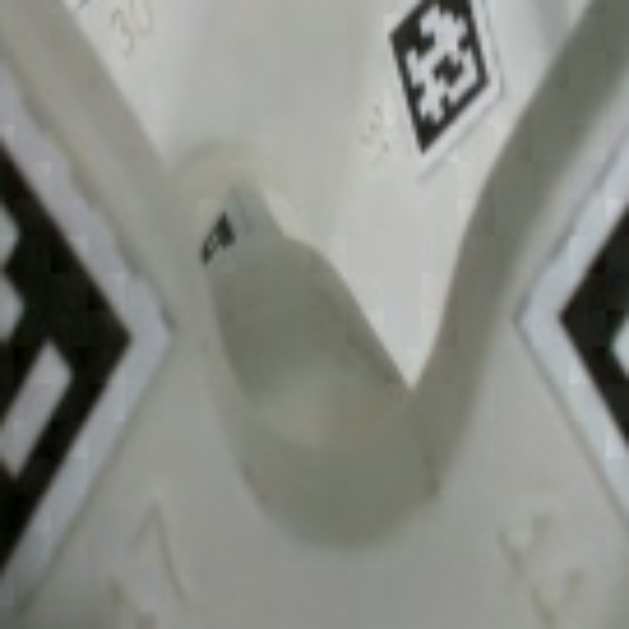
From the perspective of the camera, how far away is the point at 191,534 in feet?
0.220

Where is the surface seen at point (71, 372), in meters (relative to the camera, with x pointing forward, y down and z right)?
(0.062, 0.003, -0.021)

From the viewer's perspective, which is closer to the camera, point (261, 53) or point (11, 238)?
point (11, 238)

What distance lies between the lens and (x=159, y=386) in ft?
0.208

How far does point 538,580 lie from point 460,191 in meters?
0.128

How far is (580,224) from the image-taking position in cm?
6.4

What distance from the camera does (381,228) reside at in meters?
0.191

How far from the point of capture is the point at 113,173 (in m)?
0.060

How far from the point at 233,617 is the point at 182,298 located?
19 millimetres

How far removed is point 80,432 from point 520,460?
4.0 cm

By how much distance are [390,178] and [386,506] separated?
121 millimetres

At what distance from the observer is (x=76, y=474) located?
0.064 metres

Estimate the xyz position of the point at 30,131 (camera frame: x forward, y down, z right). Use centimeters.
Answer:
(5.7, -0.8, -2.3)

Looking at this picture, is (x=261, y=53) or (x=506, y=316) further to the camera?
(x=261, y=53)

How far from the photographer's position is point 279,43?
0.177 metres

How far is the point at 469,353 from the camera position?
0.231 feet

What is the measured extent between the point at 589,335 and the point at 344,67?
122mm

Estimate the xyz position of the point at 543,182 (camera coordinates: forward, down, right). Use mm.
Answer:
(66, -7, 20)

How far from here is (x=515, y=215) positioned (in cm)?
6.8

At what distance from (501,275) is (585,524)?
0.016 m

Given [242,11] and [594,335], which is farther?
[242,11]
